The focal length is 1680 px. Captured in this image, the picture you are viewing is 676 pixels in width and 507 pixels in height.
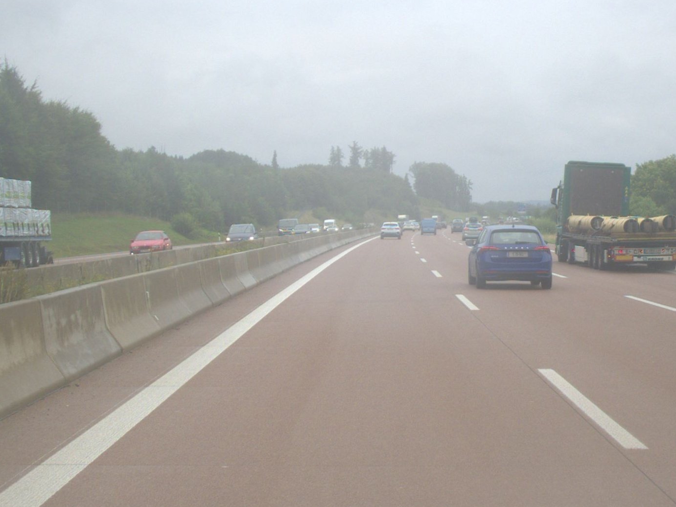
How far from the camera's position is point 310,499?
9323mm

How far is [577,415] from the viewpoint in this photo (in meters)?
13.3

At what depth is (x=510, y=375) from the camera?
16744 millimetres

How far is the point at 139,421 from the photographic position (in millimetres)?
12955

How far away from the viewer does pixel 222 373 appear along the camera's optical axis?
1703 centimetres

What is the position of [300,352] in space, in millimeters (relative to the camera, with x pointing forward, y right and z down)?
(19492, -437, 1136)

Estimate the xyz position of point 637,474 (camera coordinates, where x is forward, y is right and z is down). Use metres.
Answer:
(10.22, 1.83, 1.34)

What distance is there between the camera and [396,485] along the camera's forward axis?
966 cm

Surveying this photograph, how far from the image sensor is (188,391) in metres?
15.0

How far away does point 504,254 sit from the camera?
3633cm

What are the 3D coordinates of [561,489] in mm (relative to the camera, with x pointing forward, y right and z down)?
(9650, 1291, 1352)

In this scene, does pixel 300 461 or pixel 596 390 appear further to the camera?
pixel 596 390

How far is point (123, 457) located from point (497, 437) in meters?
2.76

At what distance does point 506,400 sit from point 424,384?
5.95 ft

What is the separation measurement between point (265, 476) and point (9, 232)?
57355mm

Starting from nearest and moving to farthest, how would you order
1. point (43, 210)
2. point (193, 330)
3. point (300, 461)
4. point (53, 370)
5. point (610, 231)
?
1. point (300, 461)
2. point (53, 370)
3. point (193, 330)
4. point (610, 231)
5. point (43, 210)

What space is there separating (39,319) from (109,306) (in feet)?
12.7

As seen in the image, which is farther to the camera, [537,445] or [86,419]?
[86,419]

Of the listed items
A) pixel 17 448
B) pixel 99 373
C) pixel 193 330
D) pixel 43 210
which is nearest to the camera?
pixel 17 448

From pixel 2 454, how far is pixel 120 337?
24.7 feet

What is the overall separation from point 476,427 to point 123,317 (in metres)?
7.52

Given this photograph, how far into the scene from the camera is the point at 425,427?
1243 centimetres

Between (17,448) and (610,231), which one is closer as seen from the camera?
(17,448)
